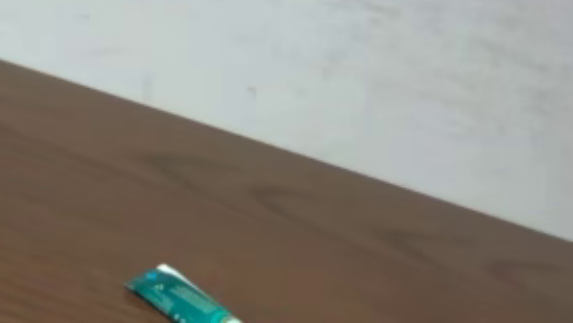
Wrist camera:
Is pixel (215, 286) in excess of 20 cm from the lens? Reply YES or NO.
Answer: YES.
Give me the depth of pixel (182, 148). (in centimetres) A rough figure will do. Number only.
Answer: 56
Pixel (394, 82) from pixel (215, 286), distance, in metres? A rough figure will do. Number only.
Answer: 0.28
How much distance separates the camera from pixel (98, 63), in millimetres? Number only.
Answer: 596
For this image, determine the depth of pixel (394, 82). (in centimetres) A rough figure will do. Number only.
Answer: 61
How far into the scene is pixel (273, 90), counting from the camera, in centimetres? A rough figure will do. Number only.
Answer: 61
